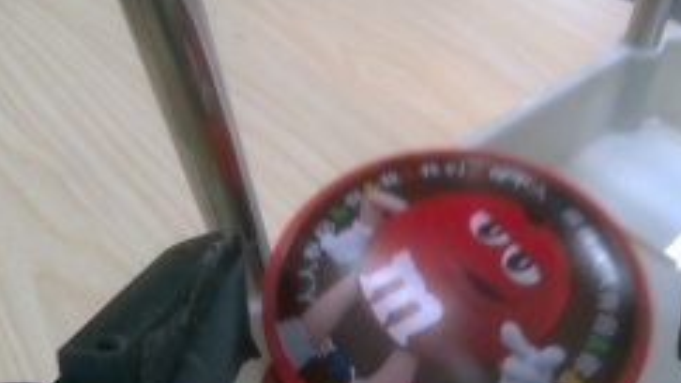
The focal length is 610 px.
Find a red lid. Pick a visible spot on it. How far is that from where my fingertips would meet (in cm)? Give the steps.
Where the fingertips would meet: at (457, 269), depth ≈ 11.2 cm
Red lid: at (457, 311), depth ≈ 9.9 cm
Forward = object depth - fingertip depth = 9.9 - 11.2 = -1.3 cm
Right of the fingertips ≈ -0.1 cm
Down from the fingertips ≈ 0.6 cm
Straight-line distance = sqrt(forward^2 + right^2 + down^2) = sqrt((-1.3)^2 + (-0.1)^2 + 0.6^2) = 1.4 cm
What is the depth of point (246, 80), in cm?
32.8
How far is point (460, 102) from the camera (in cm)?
31.1
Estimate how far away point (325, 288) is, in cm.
10.3
